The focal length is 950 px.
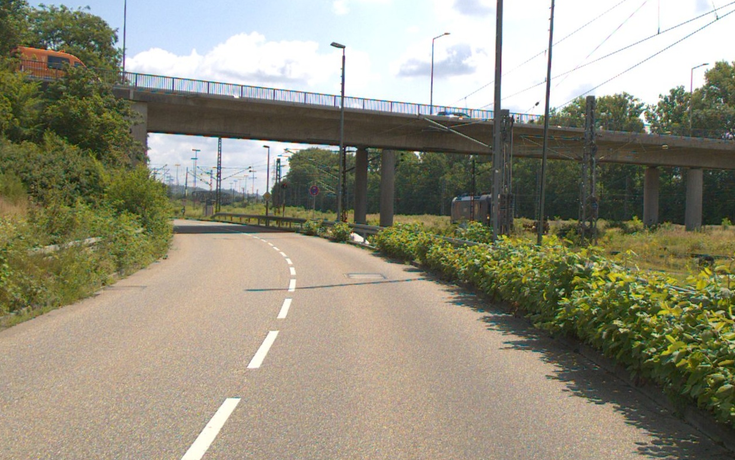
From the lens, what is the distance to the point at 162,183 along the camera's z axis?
1339 inches

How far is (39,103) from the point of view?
4832 cm

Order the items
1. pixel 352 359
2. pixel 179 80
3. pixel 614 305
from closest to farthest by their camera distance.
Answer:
1. pixel 614 305
2. pixel 352 359
3. pixel 179 80

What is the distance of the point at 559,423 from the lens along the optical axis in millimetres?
6971

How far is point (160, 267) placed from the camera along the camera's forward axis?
2580cm

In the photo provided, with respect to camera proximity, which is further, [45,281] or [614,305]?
[45,281]

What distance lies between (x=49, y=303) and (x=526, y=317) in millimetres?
7086

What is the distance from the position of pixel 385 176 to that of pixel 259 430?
65255mm

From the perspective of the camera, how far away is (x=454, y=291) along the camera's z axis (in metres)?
18.2

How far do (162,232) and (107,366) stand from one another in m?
23.5

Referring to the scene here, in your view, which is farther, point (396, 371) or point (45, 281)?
point (45, 281)

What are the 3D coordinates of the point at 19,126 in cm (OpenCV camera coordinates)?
(-1715, -487, 4767)

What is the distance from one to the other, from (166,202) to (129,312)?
67.8 ft

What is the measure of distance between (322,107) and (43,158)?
21.8m

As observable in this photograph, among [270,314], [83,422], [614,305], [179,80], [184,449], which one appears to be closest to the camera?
[184,449]

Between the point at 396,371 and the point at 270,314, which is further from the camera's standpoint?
the point at 270,314

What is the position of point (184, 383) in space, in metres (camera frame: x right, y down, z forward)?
(-1.63, 1.31, 8.59)

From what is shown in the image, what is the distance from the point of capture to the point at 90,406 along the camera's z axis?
758 cm

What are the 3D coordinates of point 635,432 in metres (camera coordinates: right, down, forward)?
(1.88, 1.35, 6.59)

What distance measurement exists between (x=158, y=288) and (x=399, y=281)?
5061 mm

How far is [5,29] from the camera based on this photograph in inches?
2575

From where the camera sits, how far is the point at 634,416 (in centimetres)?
717

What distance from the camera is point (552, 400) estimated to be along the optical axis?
304 inches
